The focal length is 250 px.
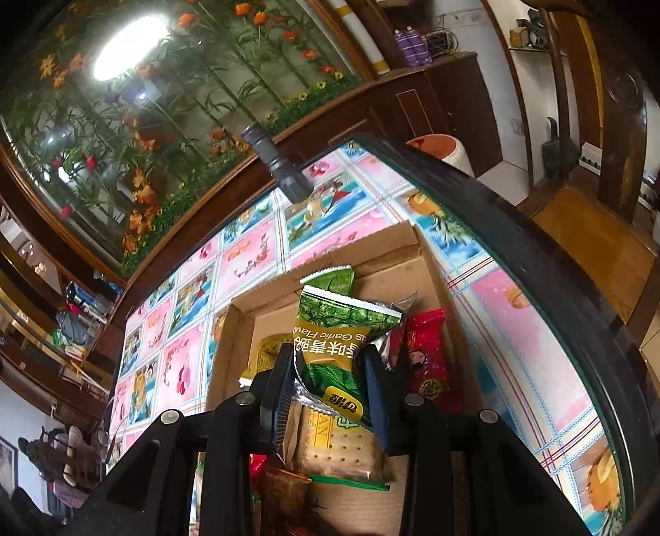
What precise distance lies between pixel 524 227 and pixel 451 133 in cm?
122.0

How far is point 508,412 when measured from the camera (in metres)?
0.11

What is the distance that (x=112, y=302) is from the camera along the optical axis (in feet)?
3.95

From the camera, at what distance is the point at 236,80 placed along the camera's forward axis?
850 millimetres

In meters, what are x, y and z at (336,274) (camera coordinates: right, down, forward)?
(0.008, -0.008, 0.205)

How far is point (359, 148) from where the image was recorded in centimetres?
41.6

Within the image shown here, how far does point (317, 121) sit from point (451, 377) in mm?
1199

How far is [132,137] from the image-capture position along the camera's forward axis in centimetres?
79.3

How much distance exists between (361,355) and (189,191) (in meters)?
1.33

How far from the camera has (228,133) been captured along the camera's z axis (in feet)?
3.29

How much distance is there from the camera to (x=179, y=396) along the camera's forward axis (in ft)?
0.92

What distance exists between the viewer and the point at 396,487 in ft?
0.37

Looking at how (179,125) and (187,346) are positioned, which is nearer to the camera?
(187,346)

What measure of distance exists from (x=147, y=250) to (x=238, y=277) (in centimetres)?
120.0

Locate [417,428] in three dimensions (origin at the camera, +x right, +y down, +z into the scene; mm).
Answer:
(27, 42, 63)

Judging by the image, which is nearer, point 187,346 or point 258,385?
point 258,385

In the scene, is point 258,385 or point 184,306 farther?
point 184,306
